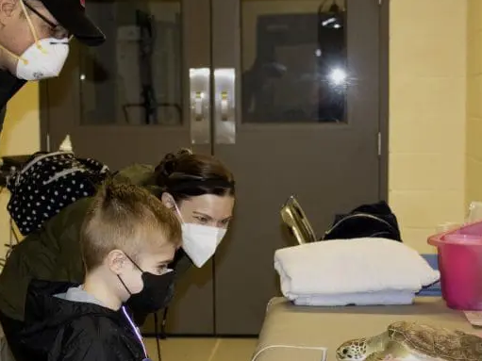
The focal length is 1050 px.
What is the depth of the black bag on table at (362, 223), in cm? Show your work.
Opposite edges: (322, 237), (401, 238)
Real size ≈ 23.4 cm
Size in the image = √((401 − 322)² + (238 − 237)²) = 79 px
Depth = focal length × real size ÷ size in the image = 1050 × 23.4 ÷ 79 = 311.0 cm
